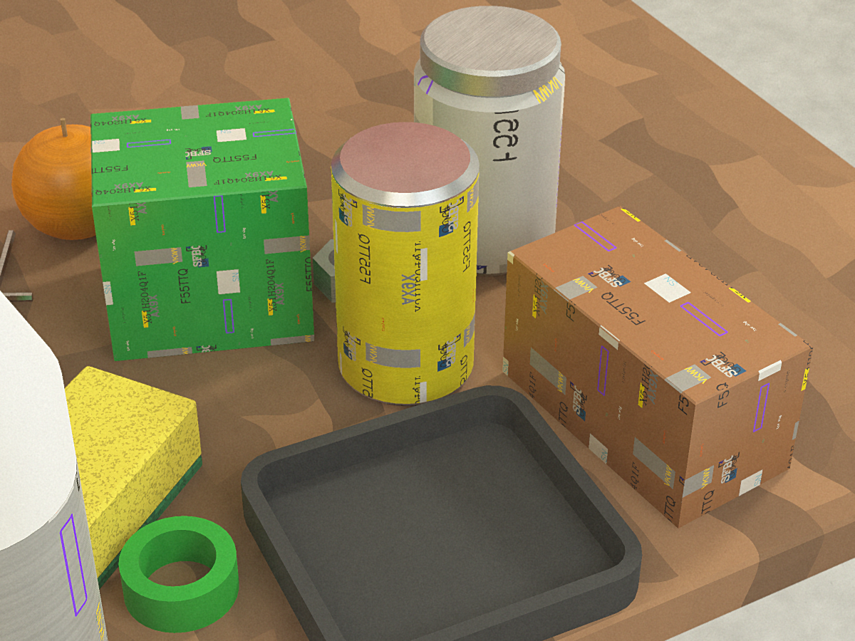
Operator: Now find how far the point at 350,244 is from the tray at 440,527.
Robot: 5.2 in.
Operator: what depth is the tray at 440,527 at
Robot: 28.6 in.
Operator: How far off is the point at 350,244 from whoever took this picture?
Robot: 29.3 in.
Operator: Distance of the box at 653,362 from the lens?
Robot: 27.8 in.
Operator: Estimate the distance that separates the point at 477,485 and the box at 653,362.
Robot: 4.0 in.
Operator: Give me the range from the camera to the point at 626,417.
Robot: 28.8 in.
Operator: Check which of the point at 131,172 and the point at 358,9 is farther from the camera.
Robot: The point at 358,9.
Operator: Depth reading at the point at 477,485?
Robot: 29.4 in.
